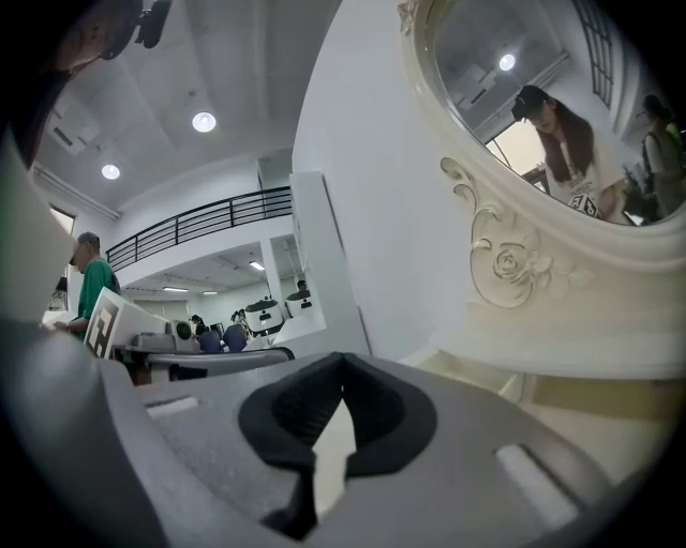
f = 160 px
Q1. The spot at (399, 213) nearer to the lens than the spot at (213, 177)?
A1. Yes.

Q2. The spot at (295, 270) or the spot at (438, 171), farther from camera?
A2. Measured from the camera, the farther of the spot at (295, 270) and the spot at (438, 171) is the spot at (295, 270).

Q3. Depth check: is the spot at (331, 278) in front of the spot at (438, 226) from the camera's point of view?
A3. No.

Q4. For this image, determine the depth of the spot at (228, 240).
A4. From the viewpoint of this photo, the spot at (228, 240) is 2953 mm away.

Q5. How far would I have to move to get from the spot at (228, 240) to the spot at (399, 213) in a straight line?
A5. As the crow flies, the spot at (228, 240) to the spot at (399, 213) is 3624 mm.

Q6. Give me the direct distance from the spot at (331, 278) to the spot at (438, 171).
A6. The distance of the spot at (331, 278) from the spot at (438, 171) is about 873 mm.

